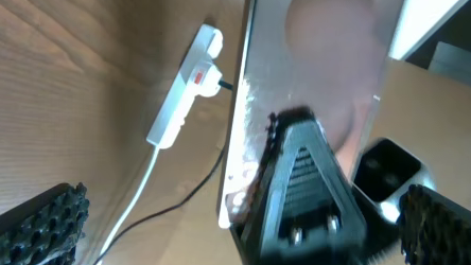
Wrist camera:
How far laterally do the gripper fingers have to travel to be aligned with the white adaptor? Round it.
Left: 7 centimetres
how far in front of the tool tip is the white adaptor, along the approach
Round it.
Around 39 centimetres
